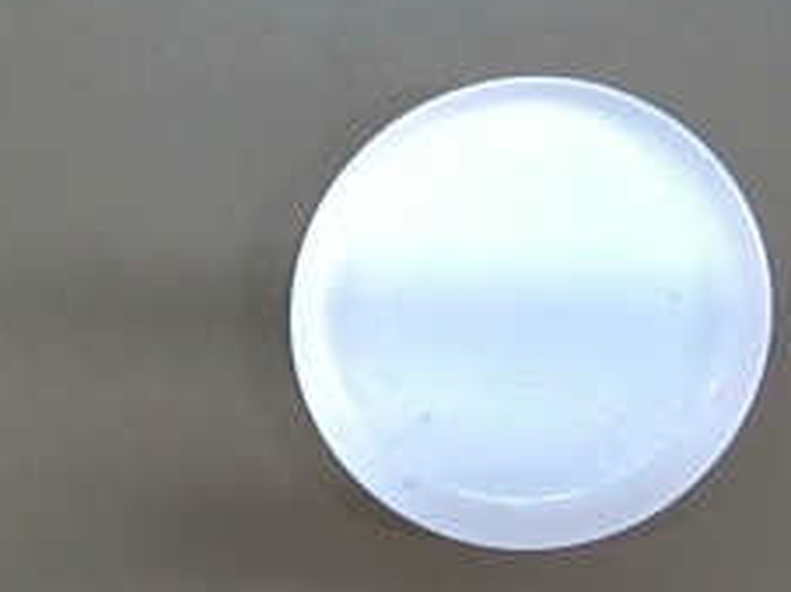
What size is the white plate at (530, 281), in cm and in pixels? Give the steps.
True span ≈ 18.5 cm
Edge pixels: (363, 482), (699, 145)
Span in the image = √((699 - 363)² + (482 - 145)²) = 476 px
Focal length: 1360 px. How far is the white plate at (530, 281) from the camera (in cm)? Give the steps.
Depth = focal length × true span / span in the image = 1360 × 18.5 / 476 = 52.9 cm
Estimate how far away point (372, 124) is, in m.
0.521
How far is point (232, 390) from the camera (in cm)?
54.1
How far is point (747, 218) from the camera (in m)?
0.517
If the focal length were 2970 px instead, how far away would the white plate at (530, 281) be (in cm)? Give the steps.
Depth = focal length × true span / span in the image = 2970 × 18.5 / 476 = 115.4 cm
